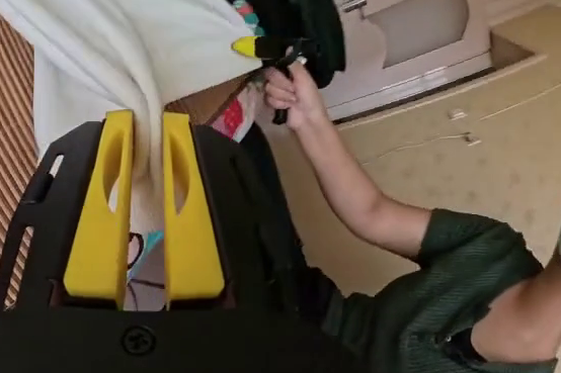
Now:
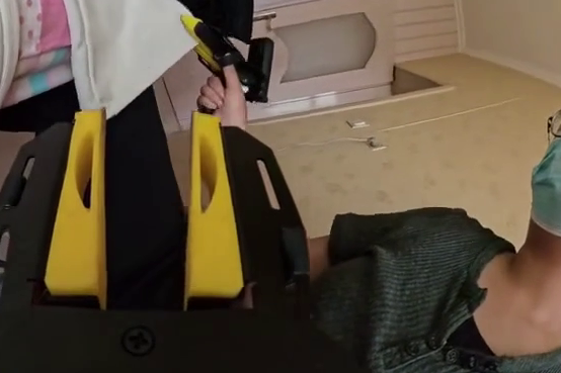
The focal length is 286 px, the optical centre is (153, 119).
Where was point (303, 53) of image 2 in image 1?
[399, 35]
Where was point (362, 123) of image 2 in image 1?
[460, 114]
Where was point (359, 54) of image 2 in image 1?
[454, 25]
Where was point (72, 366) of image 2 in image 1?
on the gripper
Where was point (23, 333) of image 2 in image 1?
on the gripper
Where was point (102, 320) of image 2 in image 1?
on the gripper
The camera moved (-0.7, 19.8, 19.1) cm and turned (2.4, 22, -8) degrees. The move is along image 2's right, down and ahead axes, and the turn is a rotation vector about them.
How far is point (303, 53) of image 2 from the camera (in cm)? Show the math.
In image 1: (399, 35)
Lens distortion: too large to triangulate
Estimated depth ≈ 224.8 cm
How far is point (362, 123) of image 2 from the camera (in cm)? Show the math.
In image 1: (460, 114)
Lens distortion: too large to triangulate
Estimated depth ≈ 136.7 cm
